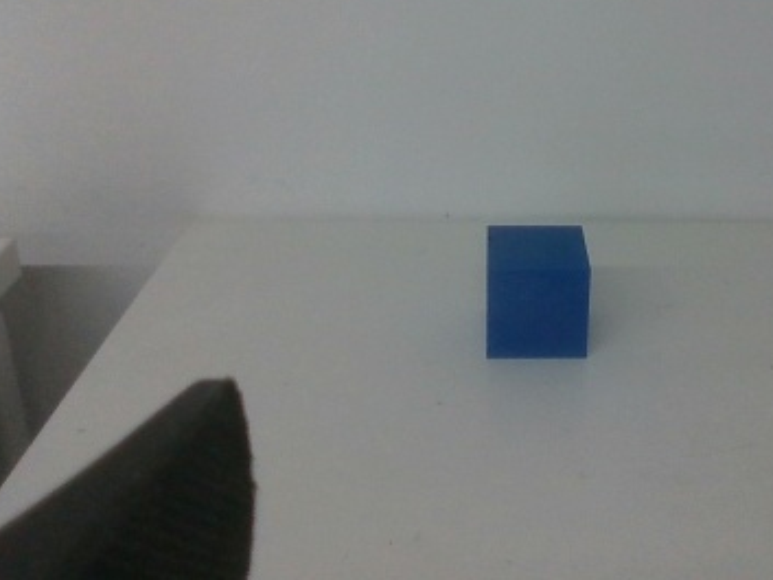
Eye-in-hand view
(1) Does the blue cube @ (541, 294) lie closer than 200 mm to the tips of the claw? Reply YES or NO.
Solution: NO
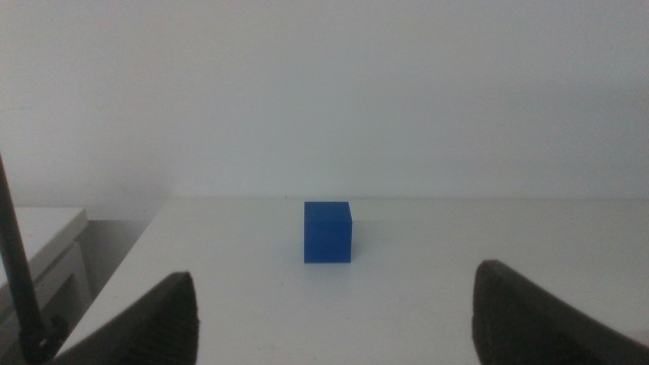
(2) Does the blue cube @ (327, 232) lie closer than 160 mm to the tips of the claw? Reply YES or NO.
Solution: NO
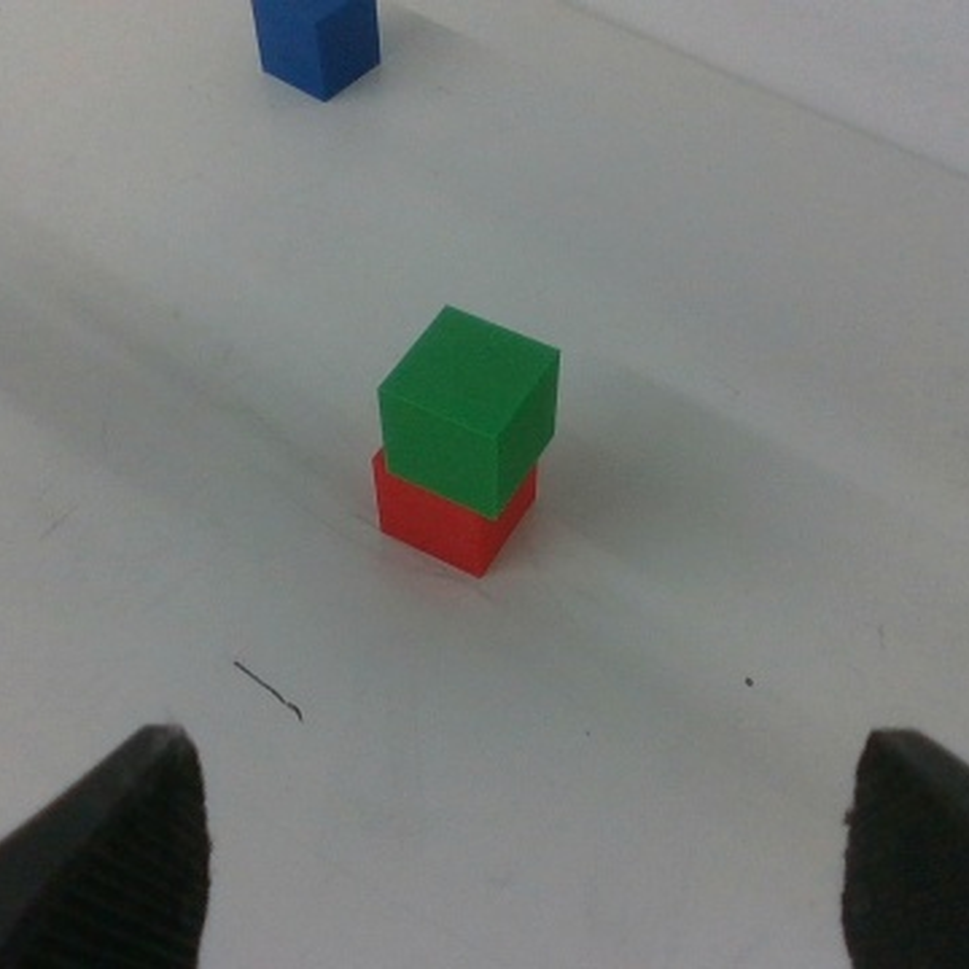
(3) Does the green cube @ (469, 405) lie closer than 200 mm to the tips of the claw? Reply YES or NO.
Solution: NO
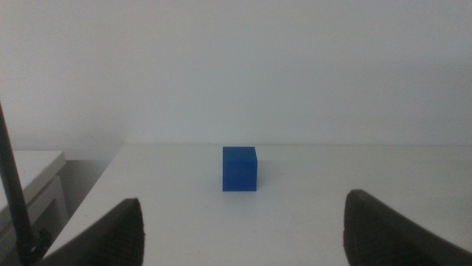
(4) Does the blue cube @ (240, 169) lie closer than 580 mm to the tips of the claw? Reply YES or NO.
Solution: YES
